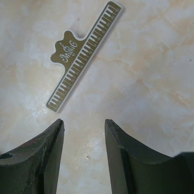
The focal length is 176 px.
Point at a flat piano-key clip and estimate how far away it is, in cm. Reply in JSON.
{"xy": [84, 56], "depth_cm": 20.7}
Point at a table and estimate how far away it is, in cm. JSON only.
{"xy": [84, 123], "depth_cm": 21.6}
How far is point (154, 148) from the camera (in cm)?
18.9
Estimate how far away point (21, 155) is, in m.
0.073
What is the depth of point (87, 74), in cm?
21.4
